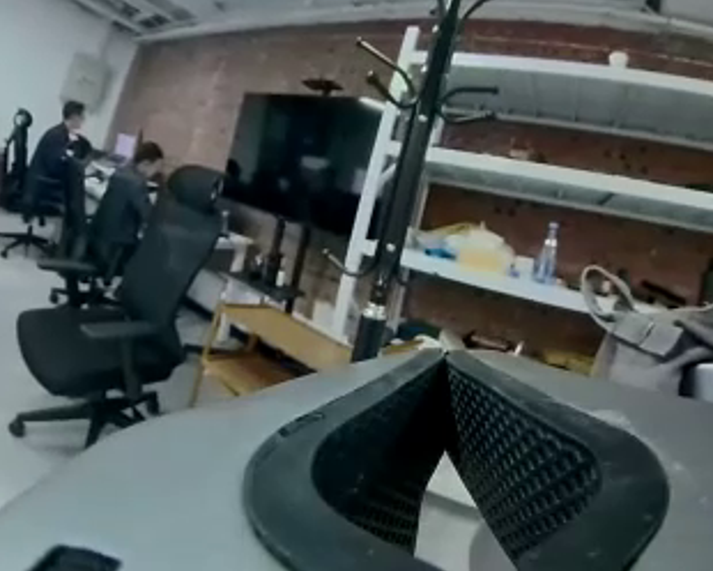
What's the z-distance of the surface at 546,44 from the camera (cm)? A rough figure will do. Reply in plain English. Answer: Depth: 146 centimeters.
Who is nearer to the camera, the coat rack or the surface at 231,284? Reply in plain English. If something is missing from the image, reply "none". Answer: The coat rack, it seems.
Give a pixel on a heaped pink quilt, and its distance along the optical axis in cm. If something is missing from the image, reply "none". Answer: none
